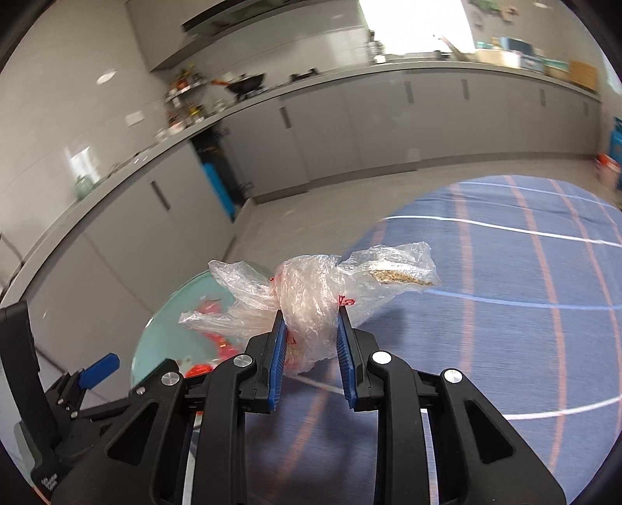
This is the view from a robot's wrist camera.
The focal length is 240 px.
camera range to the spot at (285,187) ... 5.6 ft
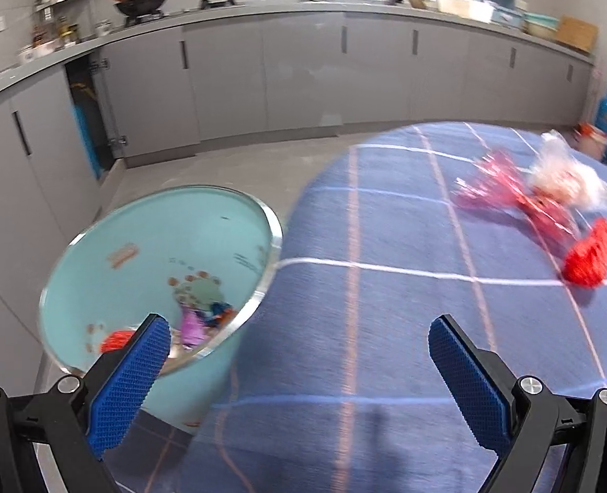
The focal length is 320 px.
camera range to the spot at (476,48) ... 5.0 ft
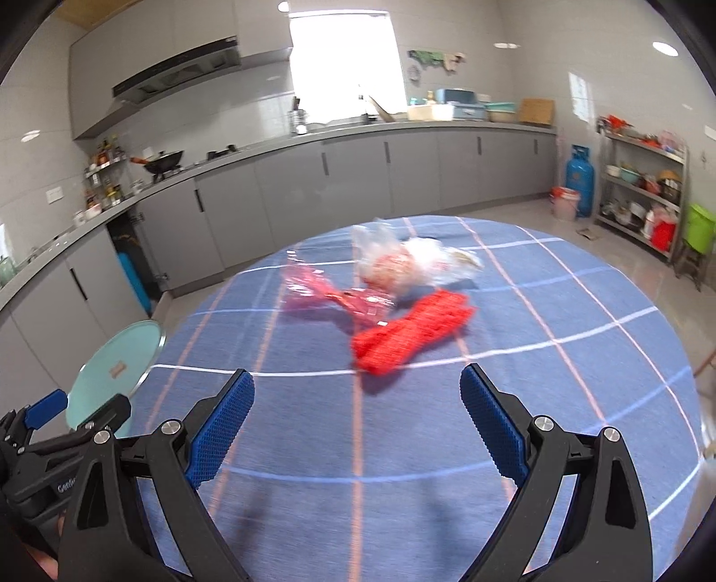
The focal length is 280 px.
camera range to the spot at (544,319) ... 0.7 ft
